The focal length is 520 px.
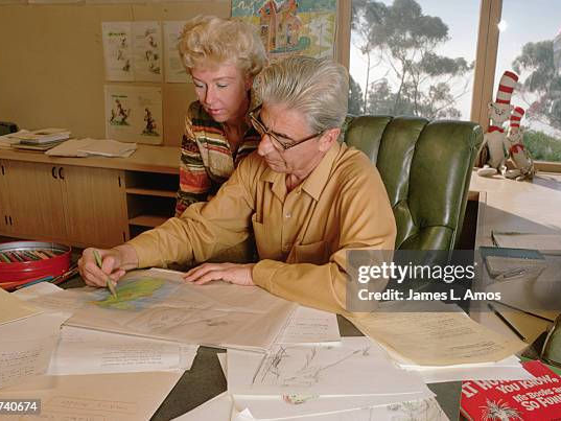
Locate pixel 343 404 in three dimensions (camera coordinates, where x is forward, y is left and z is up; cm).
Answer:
(78, -9, -29)

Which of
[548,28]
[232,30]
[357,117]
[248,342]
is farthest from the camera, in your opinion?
[548,28]

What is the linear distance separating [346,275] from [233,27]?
838 mm

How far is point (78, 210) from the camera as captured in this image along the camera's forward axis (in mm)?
3175

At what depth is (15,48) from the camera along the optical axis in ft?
11.9

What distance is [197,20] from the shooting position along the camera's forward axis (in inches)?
61.3

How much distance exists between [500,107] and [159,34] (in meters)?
1.99

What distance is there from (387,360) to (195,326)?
37 cm

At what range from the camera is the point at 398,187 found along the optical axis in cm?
170

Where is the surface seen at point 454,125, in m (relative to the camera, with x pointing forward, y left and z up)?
(1.65, -0.55, 0.27)

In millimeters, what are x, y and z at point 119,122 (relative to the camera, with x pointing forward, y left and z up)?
(3414, 1042, 569)

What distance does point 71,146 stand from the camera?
3.18 m

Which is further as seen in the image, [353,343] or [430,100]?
[430,100]

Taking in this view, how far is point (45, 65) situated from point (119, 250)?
275cm

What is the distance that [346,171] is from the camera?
4.42 feet

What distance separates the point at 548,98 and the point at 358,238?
1975 mm

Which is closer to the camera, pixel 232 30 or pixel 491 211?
pixel 232 30

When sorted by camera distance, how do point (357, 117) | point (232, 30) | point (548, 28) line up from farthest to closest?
point (548, 28), point (357, 117), point (232, 30)

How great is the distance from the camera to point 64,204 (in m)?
3.20

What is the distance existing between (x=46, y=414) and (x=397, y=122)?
134cm

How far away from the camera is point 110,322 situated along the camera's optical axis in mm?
1031

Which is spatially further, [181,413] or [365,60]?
[365,60]

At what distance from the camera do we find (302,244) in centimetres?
139
